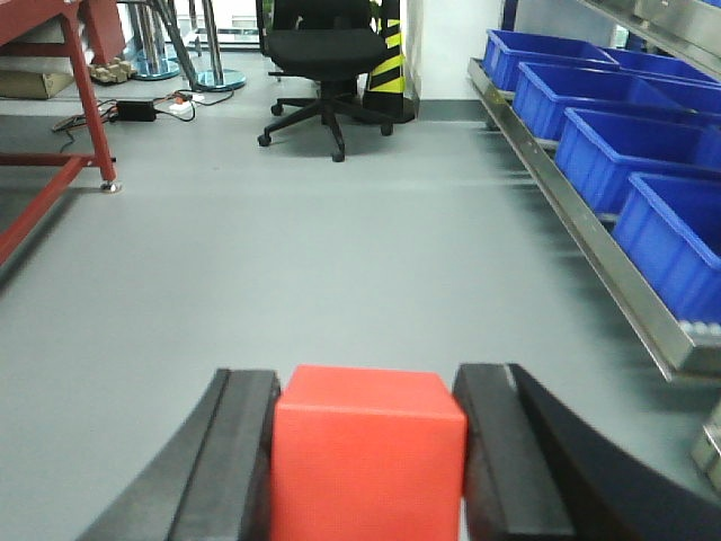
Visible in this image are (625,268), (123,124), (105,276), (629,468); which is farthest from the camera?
(123,124)

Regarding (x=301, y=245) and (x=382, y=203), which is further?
(x=382, y=203)

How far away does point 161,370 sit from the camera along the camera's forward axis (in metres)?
1.445

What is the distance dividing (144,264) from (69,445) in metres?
0.688

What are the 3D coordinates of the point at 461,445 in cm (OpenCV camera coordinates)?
(1.7, 3.4, 9.6)

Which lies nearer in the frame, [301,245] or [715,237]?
[715,237]

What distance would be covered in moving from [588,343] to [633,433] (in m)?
0.297

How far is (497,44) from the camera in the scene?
2.283 meters

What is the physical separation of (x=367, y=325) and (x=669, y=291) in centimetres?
77.5

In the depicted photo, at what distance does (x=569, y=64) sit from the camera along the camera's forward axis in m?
2.169

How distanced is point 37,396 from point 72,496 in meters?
0.326

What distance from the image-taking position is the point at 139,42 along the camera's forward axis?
11.654ft

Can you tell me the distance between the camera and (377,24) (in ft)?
8.861

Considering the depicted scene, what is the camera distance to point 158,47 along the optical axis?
10.843 feet

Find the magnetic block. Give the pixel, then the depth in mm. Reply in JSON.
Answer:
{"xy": [368, 462], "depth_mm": 94}

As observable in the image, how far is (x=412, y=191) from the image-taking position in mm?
2249

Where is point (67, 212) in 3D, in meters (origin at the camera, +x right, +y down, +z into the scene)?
(-1.097, -0.138, 2.076)

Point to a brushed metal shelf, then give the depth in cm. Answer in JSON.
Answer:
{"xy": [608, 272], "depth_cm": 130.7}

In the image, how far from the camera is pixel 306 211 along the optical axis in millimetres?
2108
